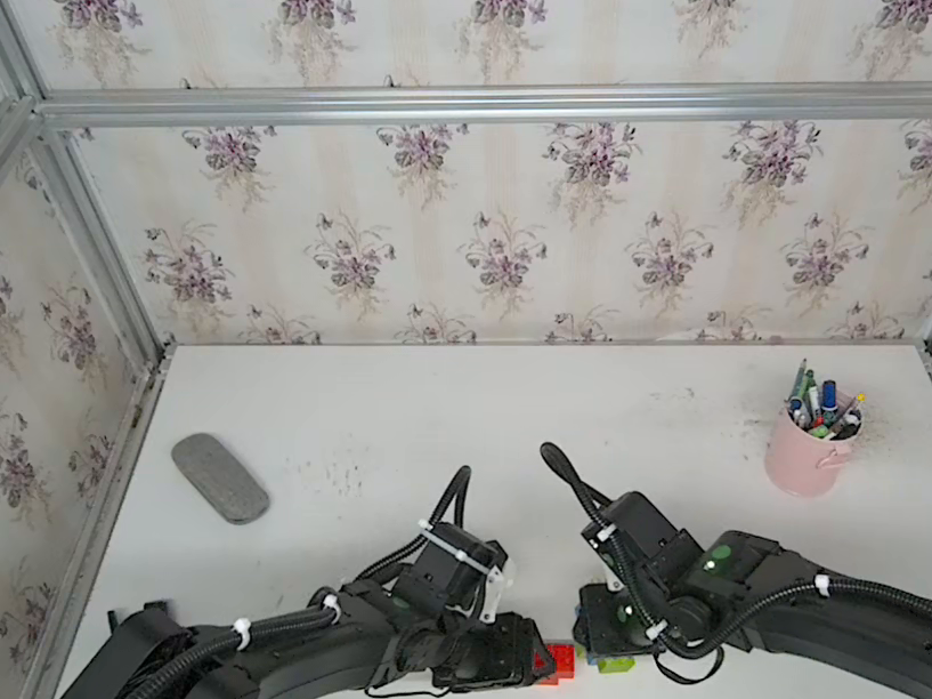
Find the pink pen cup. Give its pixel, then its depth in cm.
(809, 440), 97.9 cm
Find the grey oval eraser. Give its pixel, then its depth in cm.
(215, 471), 104.0 cm
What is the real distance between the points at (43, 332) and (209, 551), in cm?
33.1
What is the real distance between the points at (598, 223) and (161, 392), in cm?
65.0
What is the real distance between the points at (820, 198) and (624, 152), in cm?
27.1
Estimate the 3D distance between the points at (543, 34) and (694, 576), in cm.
63.8
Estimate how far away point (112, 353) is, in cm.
116.8
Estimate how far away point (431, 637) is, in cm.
68.4
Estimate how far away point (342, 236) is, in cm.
112.5
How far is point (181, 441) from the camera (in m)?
1.079
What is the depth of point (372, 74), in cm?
96.5
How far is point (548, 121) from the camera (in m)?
1.016
